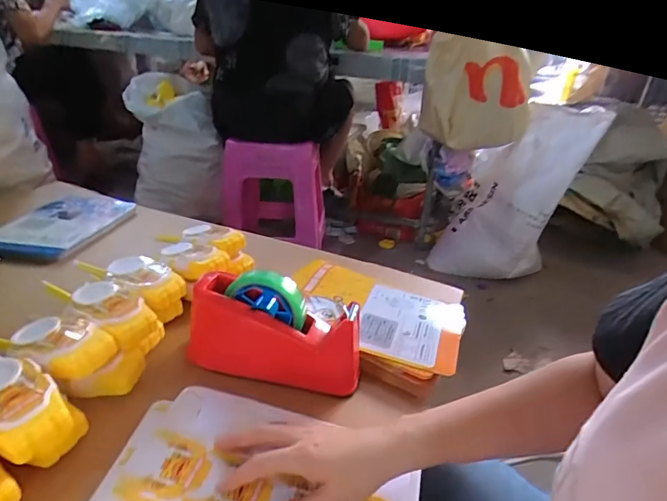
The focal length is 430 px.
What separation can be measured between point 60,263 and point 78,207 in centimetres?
23.0

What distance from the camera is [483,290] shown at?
145.2 cm

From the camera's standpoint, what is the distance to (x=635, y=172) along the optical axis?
1747 millimetres

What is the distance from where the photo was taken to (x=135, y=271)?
1.828 feet

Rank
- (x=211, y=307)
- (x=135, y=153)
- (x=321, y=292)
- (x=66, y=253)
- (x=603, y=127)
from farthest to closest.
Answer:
(x=135, y=153) → (x=603, y=127) → (x=66, y=253) → (x=321, y=292) → (x=211, y=307)

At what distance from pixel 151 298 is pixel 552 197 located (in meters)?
1.220

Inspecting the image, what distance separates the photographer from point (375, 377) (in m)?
0.523

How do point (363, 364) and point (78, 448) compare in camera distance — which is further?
point (363, 364)

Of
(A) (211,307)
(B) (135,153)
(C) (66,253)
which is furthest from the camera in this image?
(B) (135,153)

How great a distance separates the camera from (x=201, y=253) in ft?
1.992

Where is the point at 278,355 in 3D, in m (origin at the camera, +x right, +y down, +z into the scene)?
(-0.063, 0.119, 0.489)

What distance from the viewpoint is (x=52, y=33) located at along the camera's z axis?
1719mm

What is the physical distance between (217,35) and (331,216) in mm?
777

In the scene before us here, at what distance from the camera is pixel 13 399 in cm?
36.9

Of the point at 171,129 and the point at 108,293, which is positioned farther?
the point at 171,129

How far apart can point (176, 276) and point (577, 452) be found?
478 mm

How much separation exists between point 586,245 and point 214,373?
160.0 cm

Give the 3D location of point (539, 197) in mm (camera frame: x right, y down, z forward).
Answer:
(639, -165, 1334)

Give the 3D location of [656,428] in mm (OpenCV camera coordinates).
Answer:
(145, 80, 193)

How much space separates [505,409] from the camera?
384 millimetres

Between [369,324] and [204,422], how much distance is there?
0.786 ft

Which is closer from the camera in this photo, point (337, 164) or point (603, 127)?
point (603, 127)

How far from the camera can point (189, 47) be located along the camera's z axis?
1650 millimetres
